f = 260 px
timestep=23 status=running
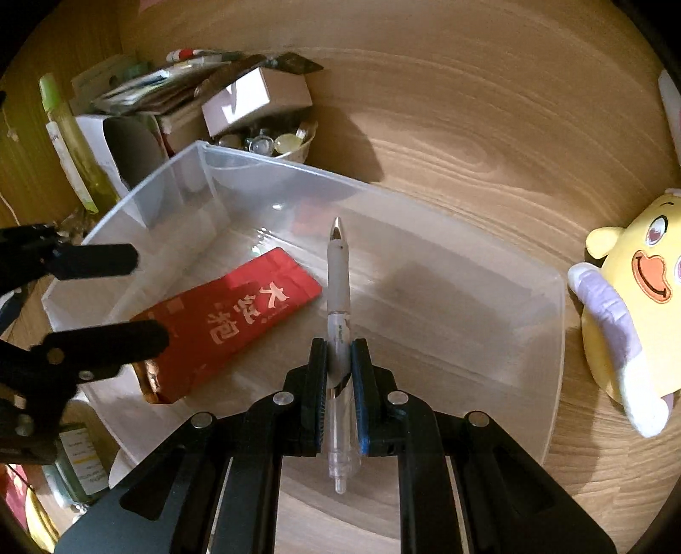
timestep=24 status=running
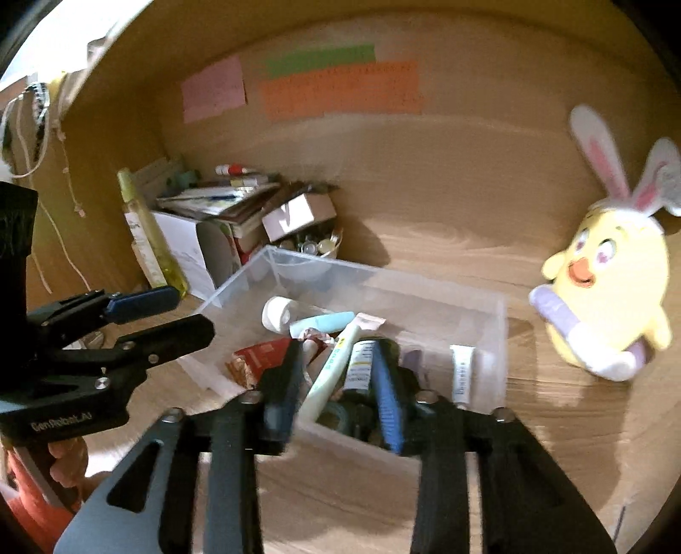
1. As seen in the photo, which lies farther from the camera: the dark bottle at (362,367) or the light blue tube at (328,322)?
the light blue tube
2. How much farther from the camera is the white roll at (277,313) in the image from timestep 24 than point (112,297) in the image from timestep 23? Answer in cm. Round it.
13 cm
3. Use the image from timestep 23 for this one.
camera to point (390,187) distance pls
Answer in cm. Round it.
25 cm
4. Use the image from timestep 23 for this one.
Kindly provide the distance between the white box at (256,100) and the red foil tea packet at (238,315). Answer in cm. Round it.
16 cm
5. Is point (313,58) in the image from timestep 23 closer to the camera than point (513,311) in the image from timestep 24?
yes
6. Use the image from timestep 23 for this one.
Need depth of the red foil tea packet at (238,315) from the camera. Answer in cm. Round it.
16 cm
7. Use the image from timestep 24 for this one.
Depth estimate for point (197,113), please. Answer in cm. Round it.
33 cm
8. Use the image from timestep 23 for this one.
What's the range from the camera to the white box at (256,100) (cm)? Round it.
16 cm
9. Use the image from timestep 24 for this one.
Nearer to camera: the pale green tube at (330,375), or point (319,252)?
the pale green tube at (330,375)
